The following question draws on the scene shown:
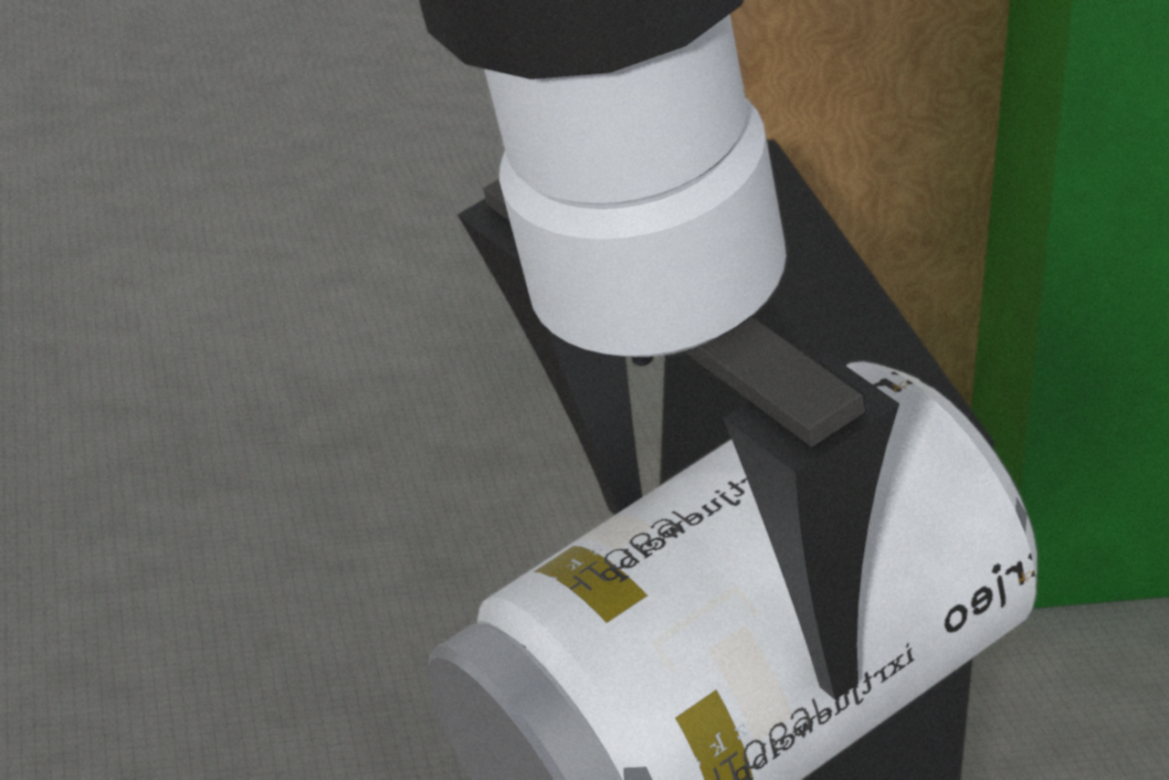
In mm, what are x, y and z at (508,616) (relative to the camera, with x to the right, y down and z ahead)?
(-19, 56, 670)

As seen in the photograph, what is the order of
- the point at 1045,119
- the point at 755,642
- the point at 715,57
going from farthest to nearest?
the point at 1045,119 > the point at 755,642 > the point at 715,57

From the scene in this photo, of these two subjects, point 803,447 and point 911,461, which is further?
point 911,461

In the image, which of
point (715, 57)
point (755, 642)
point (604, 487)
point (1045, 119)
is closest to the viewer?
point (715, 57)

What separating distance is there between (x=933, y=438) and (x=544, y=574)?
4.11 inches

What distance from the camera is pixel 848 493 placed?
607 mm

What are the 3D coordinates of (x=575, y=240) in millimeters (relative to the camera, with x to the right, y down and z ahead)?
(-2, -32, 584)

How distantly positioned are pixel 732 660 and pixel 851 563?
4.5 cm

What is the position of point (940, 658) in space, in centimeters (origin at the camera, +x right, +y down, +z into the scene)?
(9.1, 6.8, 69.1)

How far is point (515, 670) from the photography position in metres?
0.66

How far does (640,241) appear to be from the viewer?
1.906ft

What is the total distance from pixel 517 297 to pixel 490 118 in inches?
142.05

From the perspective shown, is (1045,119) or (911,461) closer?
(911,461)

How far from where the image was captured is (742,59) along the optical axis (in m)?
2.79

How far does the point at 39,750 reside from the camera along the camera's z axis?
264.6cm

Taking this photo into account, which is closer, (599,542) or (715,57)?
(715,57)

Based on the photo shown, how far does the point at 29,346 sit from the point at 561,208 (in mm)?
2968

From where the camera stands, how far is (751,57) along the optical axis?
2766 millimetres

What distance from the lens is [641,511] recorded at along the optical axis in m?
0.69

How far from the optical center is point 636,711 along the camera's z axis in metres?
0.65

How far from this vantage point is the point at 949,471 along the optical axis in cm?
68.4

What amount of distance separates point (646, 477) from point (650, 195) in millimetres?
2613

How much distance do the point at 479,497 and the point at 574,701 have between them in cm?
248.4
